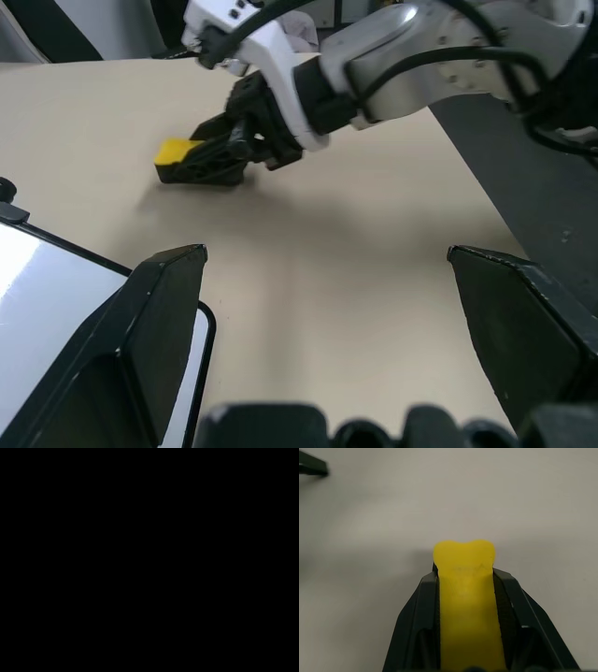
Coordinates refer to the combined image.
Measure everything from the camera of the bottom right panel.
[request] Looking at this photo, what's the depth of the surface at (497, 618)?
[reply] It's 7.9 cm away.
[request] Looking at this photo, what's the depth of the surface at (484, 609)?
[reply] It's 8.1 cm away.
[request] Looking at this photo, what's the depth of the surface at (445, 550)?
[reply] It's 9.8 cm away.
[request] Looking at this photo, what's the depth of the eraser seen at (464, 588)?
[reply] It's 8.5 cm away.
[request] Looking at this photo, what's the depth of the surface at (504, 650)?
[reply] It's 7.1 cm away.
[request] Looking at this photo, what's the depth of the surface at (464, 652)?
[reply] It's 7.1 cm away.
